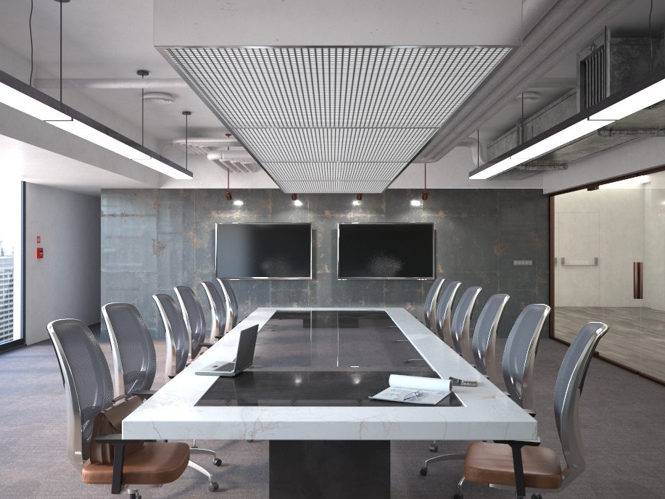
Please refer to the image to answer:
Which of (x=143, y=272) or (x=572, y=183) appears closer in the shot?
(x=572, y=183)

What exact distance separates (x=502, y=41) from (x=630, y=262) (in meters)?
6.45

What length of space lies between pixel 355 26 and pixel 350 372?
2.36 meters

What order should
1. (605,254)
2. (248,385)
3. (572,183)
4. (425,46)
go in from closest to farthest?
(425,46) < (248,385) < (605,254) < (572,183)

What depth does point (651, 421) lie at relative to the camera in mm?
5713

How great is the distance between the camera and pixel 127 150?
6.01 m

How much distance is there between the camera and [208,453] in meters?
4.50

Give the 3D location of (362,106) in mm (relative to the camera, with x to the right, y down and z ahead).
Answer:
(163, -782, 3524)

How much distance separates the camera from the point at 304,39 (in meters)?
2.39

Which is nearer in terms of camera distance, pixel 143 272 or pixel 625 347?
pixel 625 347

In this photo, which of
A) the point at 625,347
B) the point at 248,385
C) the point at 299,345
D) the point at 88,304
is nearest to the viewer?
the point at 248,385

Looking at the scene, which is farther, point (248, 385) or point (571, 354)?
point (248, 385)

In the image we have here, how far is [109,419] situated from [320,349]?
208 centimetres

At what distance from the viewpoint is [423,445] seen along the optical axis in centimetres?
502

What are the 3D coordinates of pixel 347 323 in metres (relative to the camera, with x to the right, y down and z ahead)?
(0.15, 0.77, 6.76)

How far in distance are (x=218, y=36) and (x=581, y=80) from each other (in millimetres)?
4438

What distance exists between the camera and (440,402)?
3.32m

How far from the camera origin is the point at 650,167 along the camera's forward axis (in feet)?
23.8

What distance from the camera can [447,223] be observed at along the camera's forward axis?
1090 cm

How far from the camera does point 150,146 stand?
10.3m

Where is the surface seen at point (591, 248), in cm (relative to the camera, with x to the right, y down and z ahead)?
(369, -2, 919)

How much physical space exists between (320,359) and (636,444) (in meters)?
2.61

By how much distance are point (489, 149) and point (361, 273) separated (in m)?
2.97
